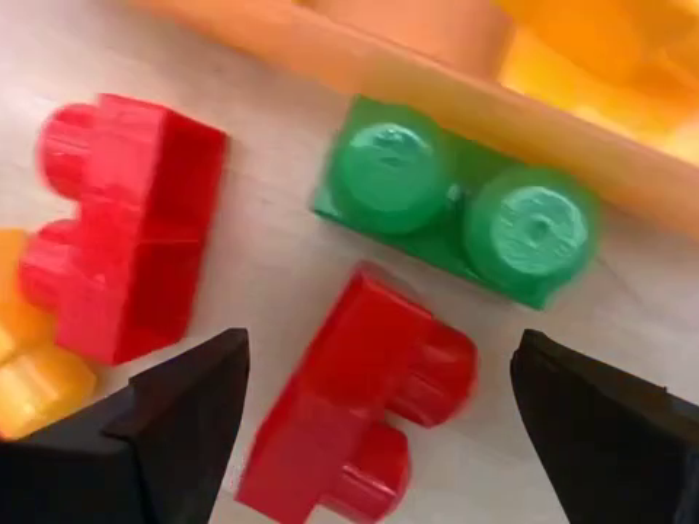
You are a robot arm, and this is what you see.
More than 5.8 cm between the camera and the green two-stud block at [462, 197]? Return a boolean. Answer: true
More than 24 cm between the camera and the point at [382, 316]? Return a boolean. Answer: false
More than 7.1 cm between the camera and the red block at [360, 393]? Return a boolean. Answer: true
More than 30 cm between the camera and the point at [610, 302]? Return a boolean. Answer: false
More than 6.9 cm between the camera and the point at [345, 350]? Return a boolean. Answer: true
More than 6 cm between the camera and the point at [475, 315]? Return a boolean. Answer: true
